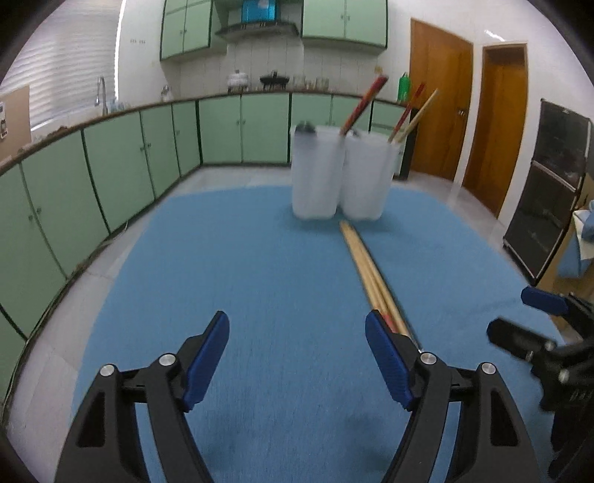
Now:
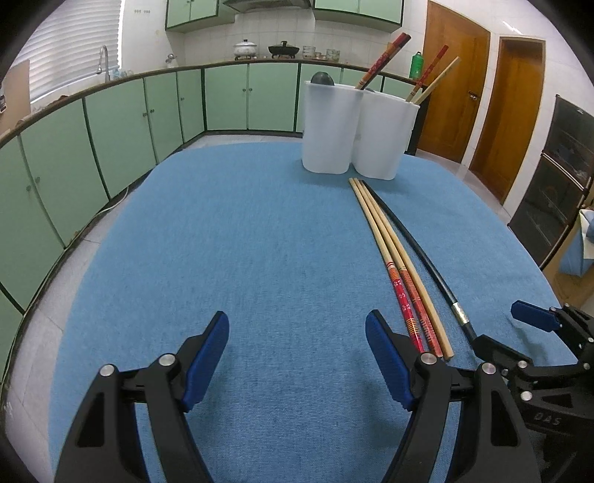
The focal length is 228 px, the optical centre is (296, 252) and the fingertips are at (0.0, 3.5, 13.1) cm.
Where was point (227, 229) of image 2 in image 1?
[223, 272]
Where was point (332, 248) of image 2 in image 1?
[321, 295]
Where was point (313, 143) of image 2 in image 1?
[301, 191]
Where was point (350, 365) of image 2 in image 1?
[333, 402]
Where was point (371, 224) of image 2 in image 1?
[359, 270]
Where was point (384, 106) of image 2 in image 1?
[367, 150]
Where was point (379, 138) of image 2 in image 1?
[364, 180]
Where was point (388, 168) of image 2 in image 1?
[375, 208]
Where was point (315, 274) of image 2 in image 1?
[304, 320]
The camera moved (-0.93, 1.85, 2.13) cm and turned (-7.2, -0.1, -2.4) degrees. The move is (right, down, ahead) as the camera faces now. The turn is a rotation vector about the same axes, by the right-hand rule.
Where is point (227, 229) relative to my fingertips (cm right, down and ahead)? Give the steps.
In image 1: (223, 272)
Lens distortion: too large to triangulate
Estimated depth: about 20.2 cm
Right of the camera: about -6.3 cm
Down from the camera: about -2.1 cm
From the fingertips = (right, down, depth) - fingertips = (-6.3, -2.1, 20.2) - (0.0, 3.5, 13.1) = (-6.3, -5.6, 7.1) cm
Between the fingers? no
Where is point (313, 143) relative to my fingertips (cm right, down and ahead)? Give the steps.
In image 1: (301, 191)
Lens distortion: too large to triangulate
Estimated depth: about 26.3 cm
Right of the camera: about 2.2 cm
Down from the camera: about -13.7 cm
From the fingertips = (right, down, depth) - fingertips = (2.2, -13.7, 26.3) - (0.0, 3.5, 13.1) = (2.2, -17.2, 13.2) cm
Between the fingers? no
